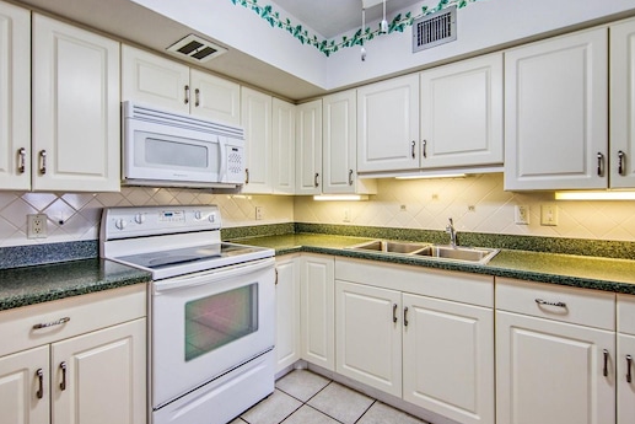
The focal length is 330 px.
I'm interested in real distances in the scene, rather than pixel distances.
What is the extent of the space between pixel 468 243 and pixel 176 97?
6.83 ft

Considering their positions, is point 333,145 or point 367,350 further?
point 333,145

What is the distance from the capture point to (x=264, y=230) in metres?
2.90

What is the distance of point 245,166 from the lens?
7.65 ft

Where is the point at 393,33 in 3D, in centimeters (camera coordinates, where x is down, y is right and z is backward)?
(-118, 50, -215)

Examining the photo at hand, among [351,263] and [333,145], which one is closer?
[351,263]

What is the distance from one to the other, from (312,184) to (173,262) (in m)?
1.28

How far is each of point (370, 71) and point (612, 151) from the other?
1.40 m

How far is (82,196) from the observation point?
182 cm

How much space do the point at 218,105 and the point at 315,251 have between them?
1.18 metres

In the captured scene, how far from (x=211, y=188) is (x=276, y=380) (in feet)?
4.60

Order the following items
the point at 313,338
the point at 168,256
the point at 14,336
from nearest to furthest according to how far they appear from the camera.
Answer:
the point at 14,336
the point at 168,256
the point at 313,338

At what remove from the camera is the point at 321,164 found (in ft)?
8.71

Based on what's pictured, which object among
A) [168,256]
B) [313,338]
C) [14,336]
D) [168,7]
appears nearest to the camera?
[14,336]

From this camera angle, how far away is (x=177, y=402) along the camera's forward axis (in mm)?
1636

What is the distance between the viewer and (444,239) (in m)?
2.38

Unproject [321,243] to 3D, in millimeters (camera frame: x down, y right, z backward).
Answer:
(224, 23, -2431)

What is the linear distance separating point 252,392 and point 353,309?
77 centimetres

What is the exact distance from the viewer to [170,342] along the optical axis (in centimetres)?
159

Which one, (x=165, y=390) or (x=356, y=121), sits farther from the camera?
(x=356, y=121)

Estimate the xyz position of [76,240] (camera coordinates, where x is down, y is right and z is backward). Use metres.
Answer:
(0.15, -1.32, -1.80)

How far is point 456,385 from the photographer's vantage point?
5.94 ft

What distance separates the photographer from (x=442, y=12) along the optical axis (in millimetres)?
1961
